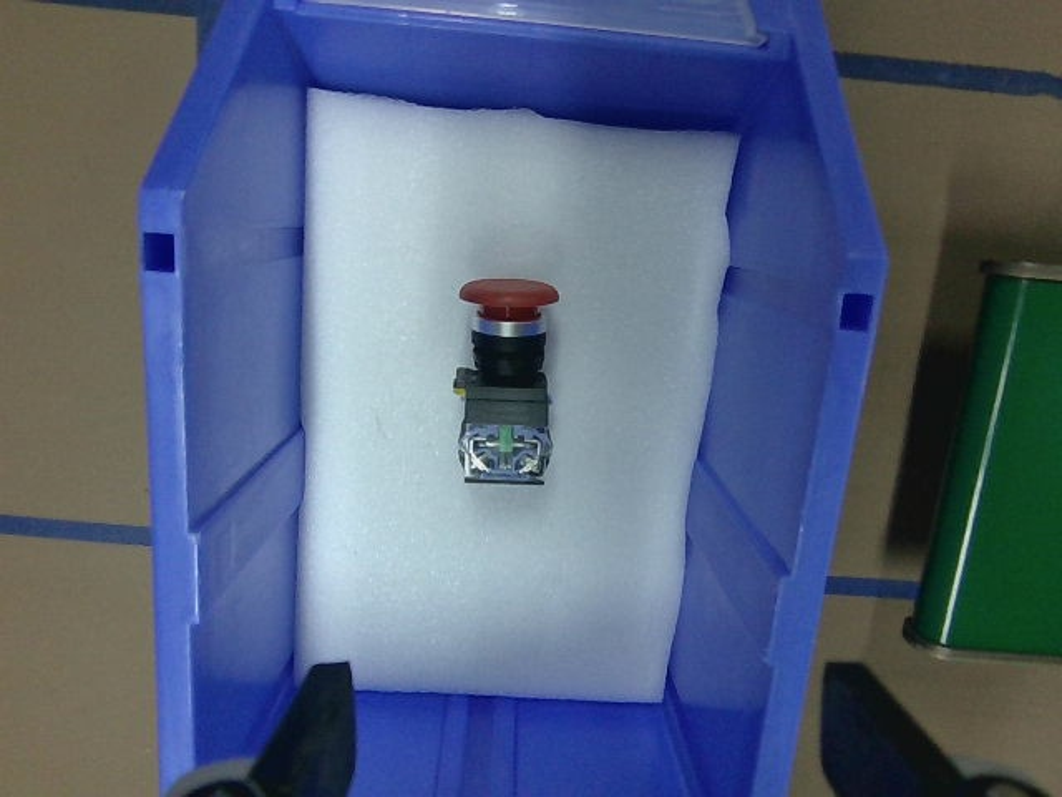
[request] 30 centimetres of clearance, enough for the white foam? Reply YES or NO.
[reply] YES.
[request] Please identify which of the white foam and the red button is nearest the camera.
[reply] The red button.
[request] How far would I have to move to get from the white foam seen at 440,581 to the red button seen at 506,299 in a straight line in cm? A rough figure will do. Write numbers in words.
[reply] Fourteen centimetres.
